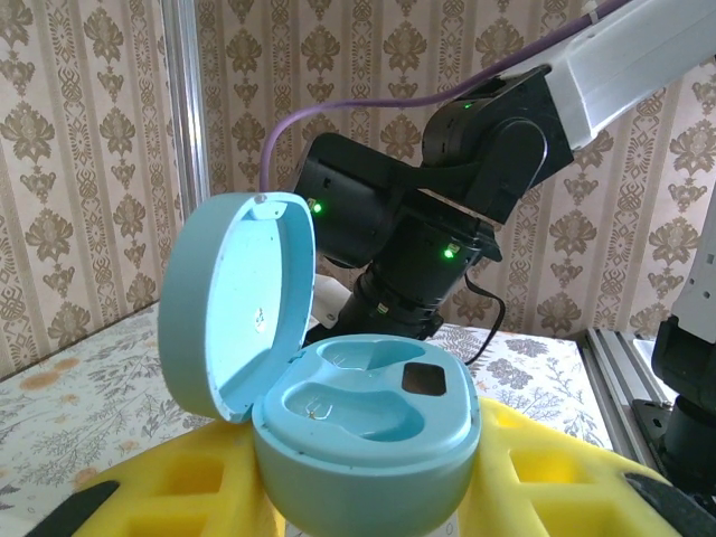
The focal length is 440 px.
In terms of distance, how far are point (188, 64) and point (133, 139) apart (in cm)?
17.1

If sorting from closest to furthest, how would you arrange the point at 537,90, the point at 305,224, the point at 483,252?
1. the point at 305,224
2. the point at 537,90
3. the point at 483,252

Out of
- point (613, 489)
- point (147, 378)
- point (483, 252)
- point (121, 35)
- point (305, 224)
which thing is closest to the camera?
point (613, 489)

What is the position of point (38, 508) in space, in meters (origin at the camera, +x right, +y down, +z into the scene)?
(-0.271, 0.200, 0.362)

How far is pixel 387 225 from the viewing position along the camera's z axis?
0.251 meters

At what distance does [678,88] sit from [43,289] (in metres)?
0.911

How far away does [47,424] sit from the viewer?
18.12 inches

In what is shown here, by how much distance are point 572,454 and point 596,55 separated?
0.260 meters

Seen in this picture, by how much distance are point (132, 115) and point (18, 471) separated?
0.535 m

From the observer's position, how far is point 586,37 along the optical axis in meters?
0.254

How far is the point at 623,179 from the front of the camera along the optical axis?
0.636 m

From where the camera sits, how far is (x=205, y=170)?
0.832 m

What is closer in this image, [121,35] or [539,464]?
[539,464]

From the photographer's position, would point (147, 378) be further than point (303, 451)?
Yes

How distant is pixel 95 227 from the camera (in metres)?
0.661

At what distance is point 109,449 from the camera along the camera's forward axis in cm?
42.8

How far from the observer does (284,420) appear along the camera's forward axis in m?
0.067

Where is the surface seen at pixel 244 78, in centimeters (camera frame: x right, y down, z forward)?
(-20.7, -33.5, 76.4)

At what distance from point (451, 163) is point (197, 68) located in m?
0.693

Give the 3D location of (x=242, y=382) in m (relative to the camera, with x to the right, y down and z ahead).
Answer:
(-0.023, 0.021, 0.082)

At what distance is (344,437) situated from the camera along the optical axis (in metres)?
0.063

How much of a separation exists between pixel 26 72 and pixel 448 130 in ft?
1.880

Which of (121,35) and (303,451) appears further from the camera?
(121,35)
